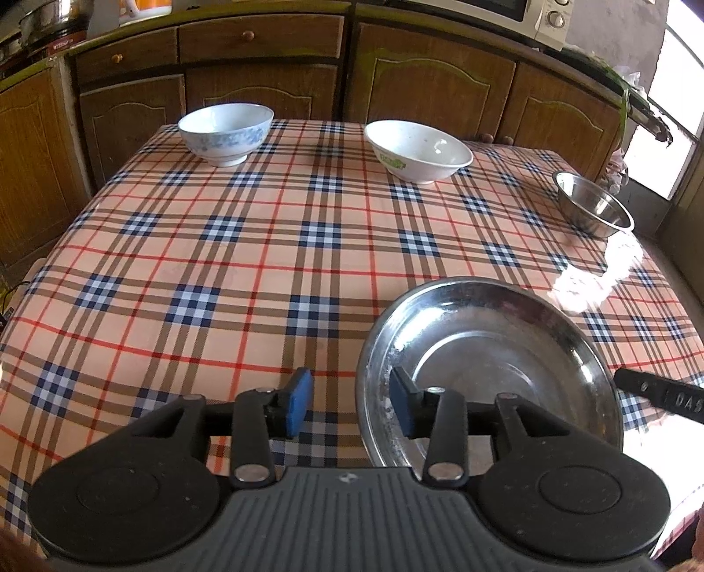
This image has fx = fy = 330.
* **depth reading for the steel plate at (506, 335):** 0.246 m.
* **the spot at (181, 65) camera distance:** 0.546 m.
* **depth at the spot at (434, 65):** 0.570 m.
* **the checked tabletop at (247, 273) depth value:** 0.278 m.
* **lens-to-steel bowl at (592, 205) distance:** 0.455 m.
